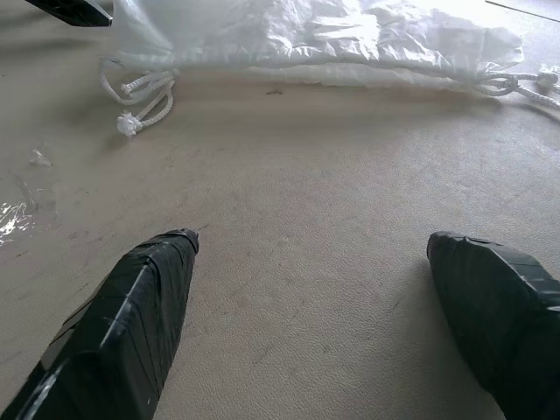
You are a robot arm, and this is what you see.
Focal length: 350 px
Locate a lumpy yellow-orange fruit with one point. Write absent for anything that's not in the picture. absent
Point to any bag, then give the depth in inches. Write absent for anything that's not in the picture. (x=333, y=39), 6.5in
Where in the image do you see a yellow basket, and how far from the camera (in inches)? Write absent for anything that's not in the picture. absent
